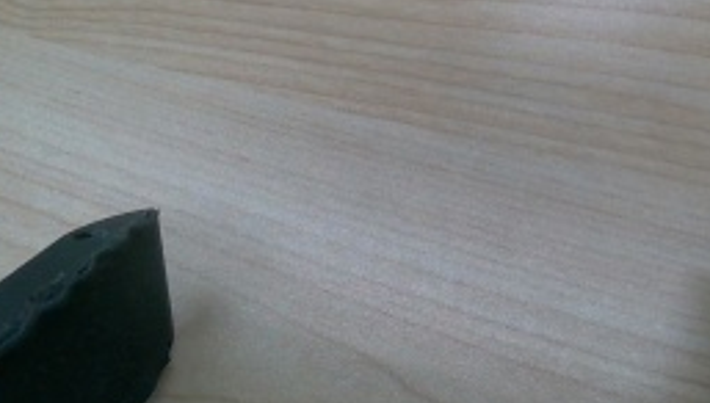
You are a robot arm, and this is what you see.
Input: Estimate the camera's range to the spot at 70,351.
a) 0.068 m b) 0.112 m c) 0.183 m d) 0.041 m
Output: a
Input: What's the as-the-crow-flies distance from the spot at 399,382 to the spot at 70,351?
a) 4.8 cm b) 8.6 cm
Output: a
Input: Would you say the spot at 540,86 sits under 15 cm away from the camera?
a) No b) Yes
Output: b
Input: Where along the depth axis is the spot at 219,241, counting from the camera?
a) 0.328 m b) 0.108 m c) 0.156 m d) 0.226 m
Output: b
